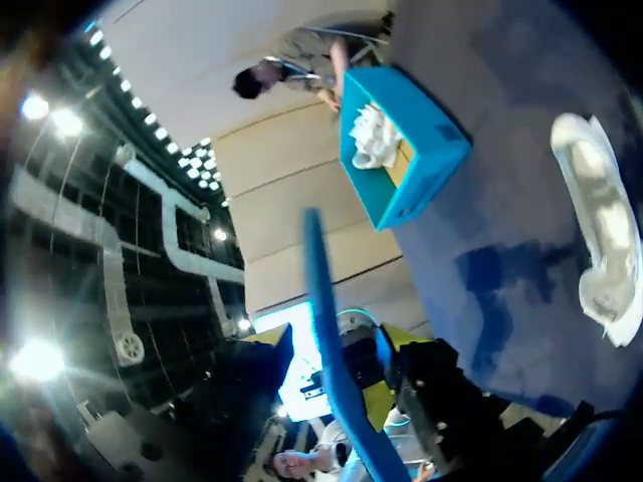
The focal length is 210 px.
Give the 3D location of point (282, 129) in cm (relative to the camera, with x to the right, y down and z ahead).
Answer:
(-64.5, -143.4, 223.9)

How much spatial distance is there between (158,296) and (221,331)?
7.300 feet

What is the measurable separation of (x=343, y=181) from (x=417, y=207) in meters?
1.974

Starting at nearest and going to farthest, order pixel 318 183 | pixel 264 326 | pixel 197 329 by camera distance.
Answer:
pixel 264 326 → pixel 318 183 → pixel 197 329

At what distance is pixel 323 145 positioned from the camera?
7.729ft

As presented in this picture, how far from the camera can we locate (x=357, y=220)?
7.794 feet

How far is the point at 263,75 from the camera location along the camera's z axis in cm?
85.7

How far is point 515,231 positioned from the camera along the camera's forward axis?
0.924 ft

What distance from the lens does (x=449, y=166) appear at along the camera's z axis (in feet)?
1.199

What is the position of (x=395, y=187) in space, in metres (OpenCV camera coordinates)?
(0.204, -0.204, 0.687)

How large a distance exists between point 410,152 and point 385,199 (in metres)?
0.194

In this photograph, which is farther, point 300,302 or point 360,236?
point 360,236

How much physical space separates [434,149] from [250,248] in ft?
7.405

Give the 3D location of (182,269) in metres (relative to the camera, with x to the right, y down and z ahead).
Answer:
(-3.772, 0.562, 4.198)

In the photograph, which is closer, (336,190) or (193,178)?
(336,190)

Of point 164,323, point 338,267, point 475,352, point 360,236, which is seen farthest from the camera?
point 164,323

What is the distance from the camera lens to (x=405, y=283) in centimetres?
196.5

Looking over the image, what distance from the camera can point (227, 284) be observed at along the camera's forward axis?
5.729 meters

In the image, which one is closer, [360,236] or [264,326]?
[264,326]

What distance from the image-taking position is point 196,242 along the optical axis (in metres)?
4.948

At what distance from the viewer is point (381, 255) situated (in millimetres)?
2003

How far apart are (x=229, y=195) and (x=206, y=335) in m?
4.405

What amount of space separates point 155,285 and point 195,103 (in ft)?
13.846
